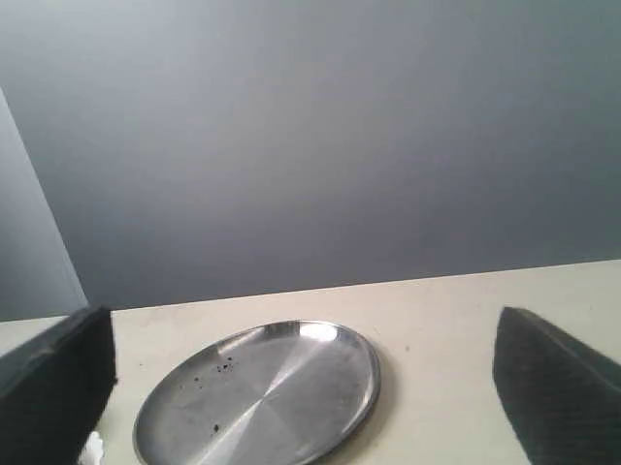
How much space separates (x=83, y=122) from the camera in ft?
3.299

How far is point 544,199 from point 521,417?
2.451 feet

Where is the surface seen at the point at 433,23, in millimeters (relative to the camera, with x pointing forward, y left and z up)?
(741, -190, 291)

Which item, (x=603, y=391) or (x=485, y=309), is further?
(x=485, y=309)

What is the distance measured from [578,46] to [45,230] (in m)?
1.210

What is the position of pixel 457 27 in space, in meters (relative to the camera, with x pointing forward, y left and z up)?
(0.733, -0.224, 0.281)

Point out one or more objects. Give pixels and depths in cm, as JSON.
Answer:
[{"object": "plate", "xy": [257, 397], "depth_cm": 49.0}]

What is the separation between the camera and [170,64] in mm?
899

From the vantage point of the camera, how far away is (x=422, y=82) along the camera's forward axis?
77.3 cm

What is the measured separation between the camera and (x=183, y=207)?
99.6 centimetres

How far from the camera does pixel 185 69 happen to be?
893 millimetres

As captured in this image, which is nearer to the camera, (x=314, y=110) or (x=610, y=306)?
(x=610, y=306)

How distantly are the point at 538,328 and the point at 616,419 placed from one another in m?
0.027

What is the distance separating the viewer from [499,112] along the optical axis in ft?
2.478

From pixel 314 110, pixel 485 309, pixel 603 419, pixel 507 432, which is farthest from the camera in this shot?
pixel 314 110

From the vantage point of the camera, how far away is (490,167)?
2.571 feet

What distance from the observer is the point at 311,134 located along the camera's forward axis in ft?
2.810

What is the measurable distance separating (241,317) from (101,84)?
1.901 feet
